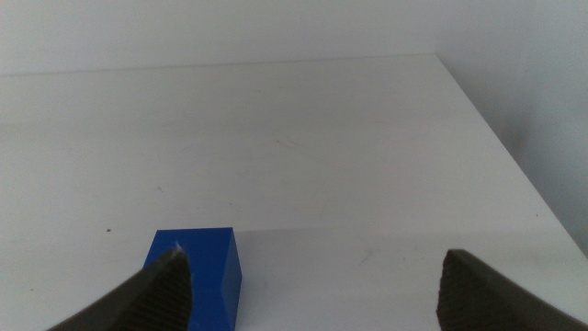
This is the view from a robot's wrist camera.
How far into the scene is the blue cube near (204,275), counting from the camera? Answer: That's 25.0 cm.
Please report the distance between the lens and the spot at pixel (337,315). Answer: The depth is 28.7 cm.
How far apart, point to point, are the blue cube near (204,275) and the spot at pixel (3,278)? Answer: It comes to 19.2 cm.
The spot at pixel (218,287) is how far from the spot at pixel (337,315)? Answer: About 9.1 cm.
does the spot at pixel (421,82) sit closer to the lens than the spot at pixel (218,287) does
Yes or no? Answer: no
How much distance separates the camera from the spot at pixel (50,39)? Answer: Looks like 60.2 cm.
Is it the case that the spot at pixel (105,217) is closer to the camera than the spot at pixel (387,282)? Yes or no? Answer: no
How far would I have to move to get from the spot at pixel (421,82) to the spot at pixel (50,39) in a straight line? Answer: I get 52.8 cm.
